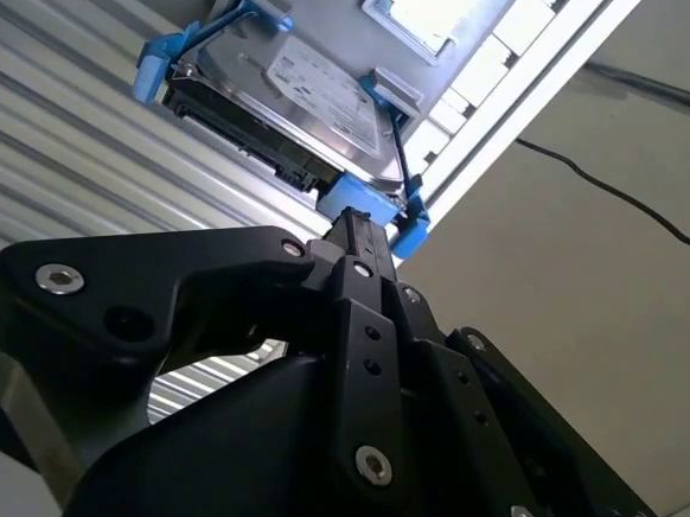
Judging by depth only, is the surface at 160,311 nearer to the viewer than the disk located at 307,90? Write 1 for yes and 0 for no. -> 1
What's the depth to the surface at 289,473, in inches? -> Around 2.7 inches.
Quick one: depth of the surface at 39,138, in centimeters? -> Around 33.7 centimeters.
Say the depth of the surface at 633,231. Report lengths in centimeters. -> Around 142.4 centimeters.
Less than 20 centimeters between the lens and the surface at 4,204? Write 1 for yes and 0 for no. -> 0
